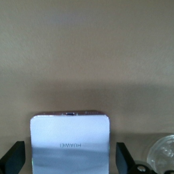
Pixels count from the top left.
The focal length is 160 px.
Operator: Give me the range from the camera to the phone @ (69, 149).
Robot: Measured from the camera, the phone @ (69, 149) is 14.1 cm away.
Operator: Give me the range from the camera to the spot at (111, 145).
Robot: Measured from the camera, the spot at (111, 145) is 16.4 cm away.
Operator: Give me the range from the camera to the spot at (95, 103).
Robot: Measured from the camera, the spot at (95, 103) is 15.9 cm away.
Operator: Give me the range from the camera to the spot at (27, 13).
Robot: Measured from the camera, the spot at (27, 13) is 14.7 cm away.
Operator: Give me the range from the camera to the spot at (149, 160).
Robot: Measured from the camera, the spot at (149, 160) is 16.8 cm away.
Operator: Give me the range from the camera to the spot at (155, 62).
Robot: Measured from the camera, the spot at (155, 62) is 16.2 cm away.
